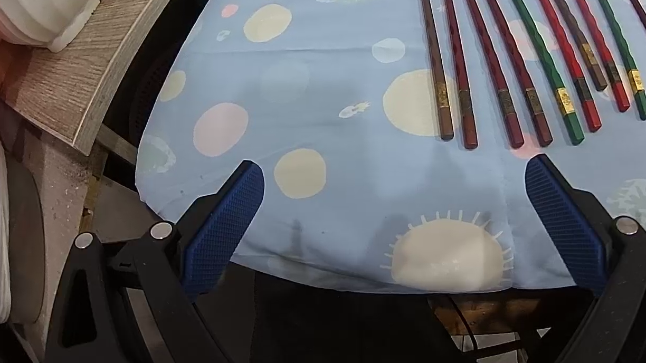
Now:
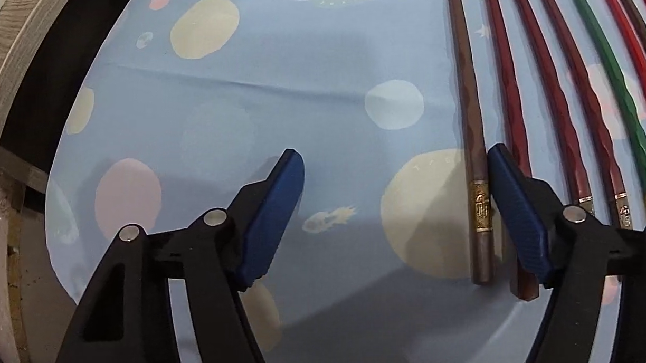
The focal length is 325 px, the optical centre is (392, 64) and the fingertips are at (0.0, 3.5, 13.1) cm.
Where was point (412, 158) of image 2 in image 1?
[400, 75]
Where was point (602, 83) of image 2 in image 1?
[521, 30]
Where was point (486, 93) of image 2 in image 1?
[442, 40]
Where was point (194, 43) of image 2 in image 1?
[262, 32]
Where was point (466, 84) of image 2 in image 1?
[431, 36]
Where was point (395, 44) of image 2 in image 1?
[388, 20]
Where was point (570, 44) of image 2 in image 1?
[497, 11]
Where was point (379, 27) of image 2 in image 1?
[378, 12]
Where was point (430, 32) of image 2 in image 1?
[410, 12]
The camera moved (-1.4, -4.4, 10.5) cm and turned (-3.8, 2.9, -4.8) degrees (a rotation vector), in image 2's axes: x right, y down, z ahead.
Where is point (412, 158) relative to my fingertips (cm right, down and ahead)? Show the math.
Match in image 1: (400, 75)
Lens distortion: small
With the camera's turn undone = (400, 75) rotated by (3.8, -2.9, 4.8) degrees = (384, 53)
Disparity in y = 53 − 158 = -105 px
Pixels from centre = 53 − 64 = -11 px
Depth = (focal length × move down − pixels from centre × move ahead) ÷ disparity = (325 × (-4.4) − (-11) × 10.5) ÷ (-105) = (-1430 − (-115.5)) ÷ (-105) = -1314.5 ÷ (-105) = 12.5 cm
Right of the camera = (x − centre x) × depth ÷ focal length = (412 − 392) × 12.5 ÷ 325 = 0.8 cm
Down from the camera = (y − centre y) × depth ÷ focal length = (158 − 64) × 12.5 ÷ 325 = 3.6 cm
Offset = (right, down, depth) − fingertips = (0.8, 3.6, 12.5) − (0.0, 3.5, 13.1) = (0.8, 0.1, -0.6) cm
Would closing now pinch that exact spot? yes
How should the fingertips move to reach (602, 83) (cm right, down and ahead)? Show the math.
Match in image 1: (521, 30)
Lens distortion: too large to triangulate
Estimated depth ≈ 13.7 cm
Right of the camera ≈ 10.4 cm
Down from the camera ≈ 1.0 cm
Offset = (right, down, depth) − fingertips = (10.4, 1.0, 13.7) − (0.0, 3.5, 13.1) = (10.4, -2.5, 0.6) cm
Would closing now pinch that exact spot? no
